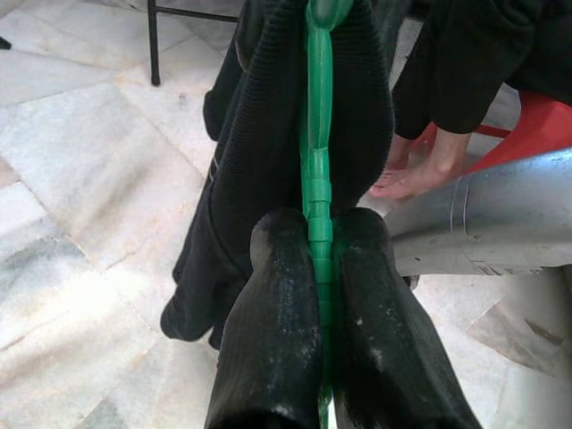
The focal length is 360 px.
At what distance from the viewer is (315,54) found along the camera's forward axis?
0.239 ft

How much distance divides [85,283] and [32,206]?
22.5 cm

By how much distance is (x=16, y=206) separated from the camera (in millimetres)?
776

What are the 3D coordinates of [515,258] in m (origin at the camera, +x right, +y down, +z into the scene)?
(0.173, 0.030, 0.268)

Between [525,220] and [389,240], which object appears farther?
[525,220]

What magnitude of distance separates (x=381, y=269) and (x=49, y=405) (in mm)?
788

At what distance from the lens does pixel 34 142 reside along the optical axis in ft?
2.783

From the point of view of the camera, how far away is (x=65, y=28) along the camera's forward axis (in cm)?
100.4

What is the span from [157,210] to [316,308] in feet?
2.727

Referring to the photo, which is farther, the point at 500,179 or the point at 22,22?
the point at 22,22

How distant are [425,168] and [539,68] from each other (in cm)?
29.7

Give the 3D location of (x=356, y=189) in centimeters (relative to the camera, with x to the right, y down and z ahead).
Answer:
(2.2, -0.9, 11.3)

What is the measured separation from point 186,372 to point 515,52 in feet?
2.646

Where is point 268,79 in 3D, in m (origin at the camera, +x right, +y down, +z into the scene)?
(-0.004, -0.034, 0.085)

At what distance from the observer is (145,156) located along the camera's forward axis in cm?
88.6

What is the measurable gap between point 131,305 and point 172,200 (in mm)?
256

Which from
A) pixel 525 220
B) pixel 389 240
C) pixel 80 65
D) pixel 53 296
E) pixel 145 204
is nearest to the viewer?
pixel 389 240

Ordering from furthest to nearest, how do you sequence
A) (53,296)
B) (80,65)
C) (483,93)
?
(80,65) > (53,296) > (483,93)

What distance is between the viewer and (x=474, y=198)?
0.278 metres

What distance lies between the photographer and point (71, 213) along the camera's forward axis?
0.793 m

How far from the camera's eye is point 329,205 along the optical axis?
0.084 m

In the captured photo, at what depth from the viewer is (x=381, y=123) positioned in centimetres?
9.3

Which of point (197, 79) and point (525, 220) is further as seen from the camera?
point (197, 79)
